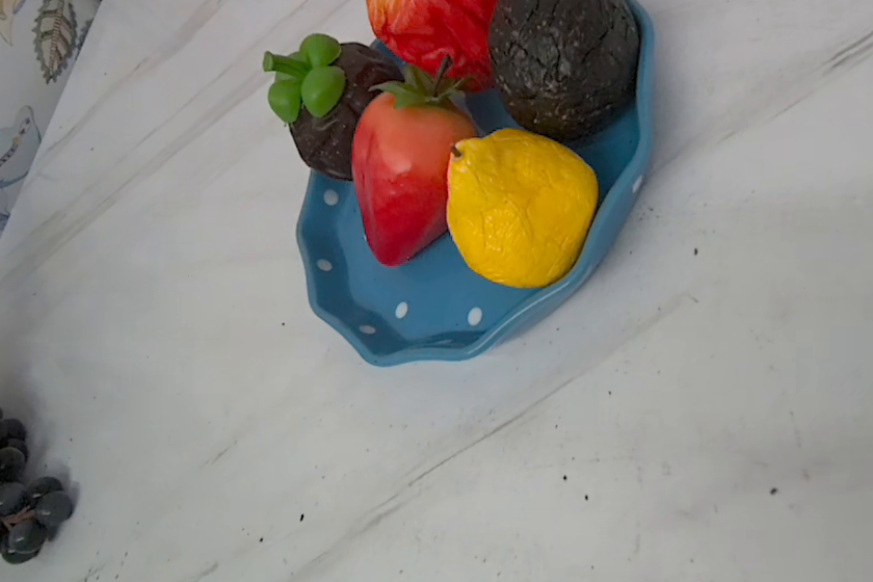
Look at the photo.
### If this photo were flipped upside down, would the avocado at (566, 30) appear above the lemon?
Options: yes | no
no

### With y measured downward from the top of the image, whose center has the higher y number, the lemon or the avocado?
Options: the avocado | the lemon
the lemon

